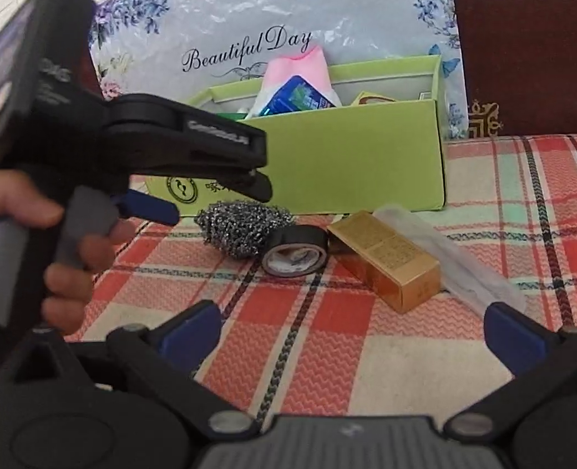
Guess how far pixel [348, 205] is from the lens. In m, please. 0.324 m.
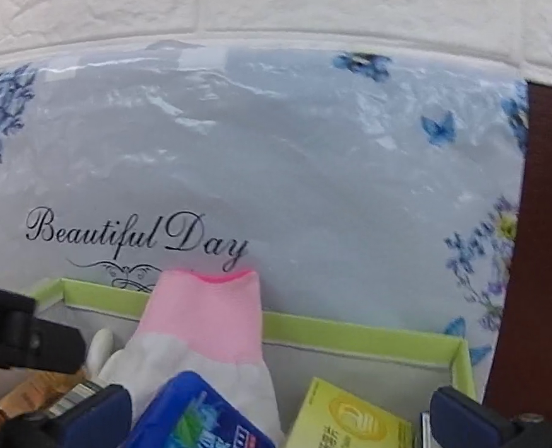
Guess how far pixel [255, 256] is from the lens. In m, please. 0.279 m.
